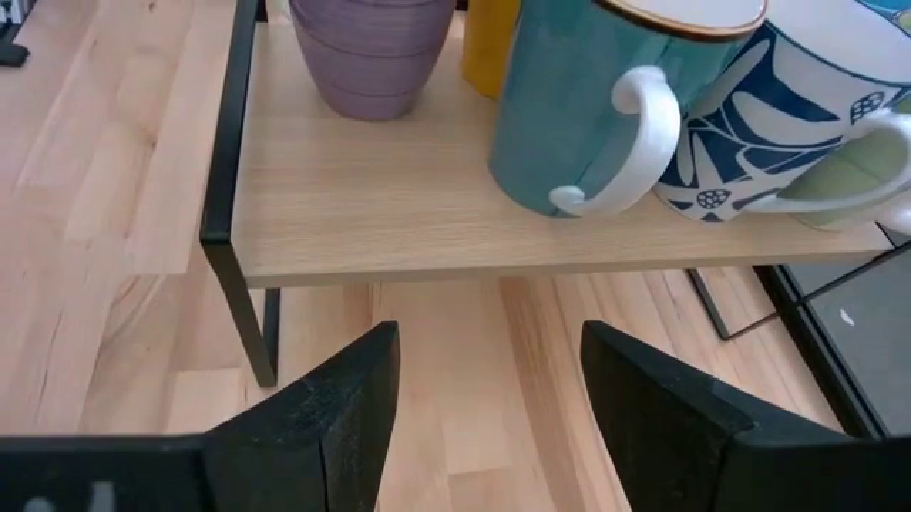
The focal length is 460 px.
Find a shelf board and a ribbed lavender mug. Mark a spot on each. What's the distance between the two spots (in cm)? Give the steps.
Shelf board: pixel (375, 205), depth ~ 24.1 cm
Ribbed lavender mug: pixel (372, 41), depth ~ 22.2 cm
Gap in the image plane ~ 7.7 cm
Depth gap = 24.1 - 22.2 = 1.9 cm
Total distance = sqrt(gap in the image plane**2 + depth gap**2) = sqrt(7.7**2 + 1.9**2) = 7.9 cm
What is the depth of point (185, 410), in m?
0.305
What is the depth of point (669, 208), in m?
0.280
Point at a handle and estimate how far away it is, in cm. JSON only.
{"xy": [641, 94], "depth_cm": 16.6}
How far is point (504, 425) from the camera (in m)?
0.335
